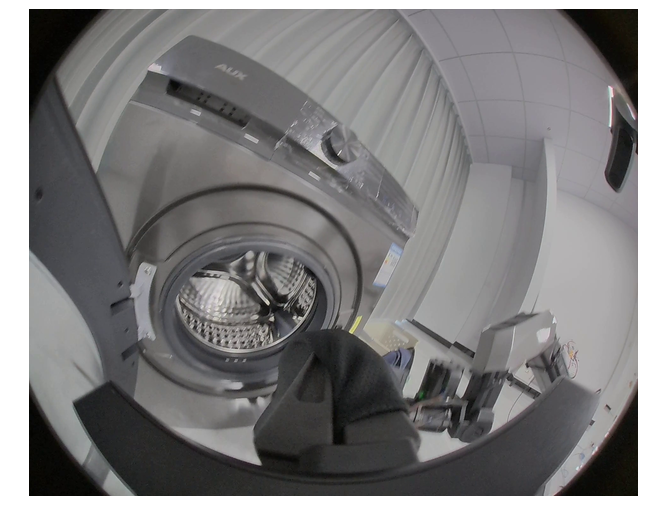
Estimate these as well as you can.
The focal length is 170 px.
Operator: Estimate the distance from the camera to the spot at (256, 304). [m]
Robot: 0.574 m
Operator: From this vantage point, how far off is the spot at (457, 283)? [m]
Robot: 1.927 m
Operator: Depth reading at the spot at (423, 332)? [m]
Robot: 2.077 m
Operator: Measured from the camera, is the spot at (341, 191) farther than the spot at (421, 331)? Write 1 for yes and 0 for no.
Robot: 0
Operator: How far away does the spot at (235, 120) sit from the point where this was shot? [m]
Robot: 0.151 m
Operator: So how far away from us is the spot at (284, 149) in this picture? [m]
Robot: 0.195 m
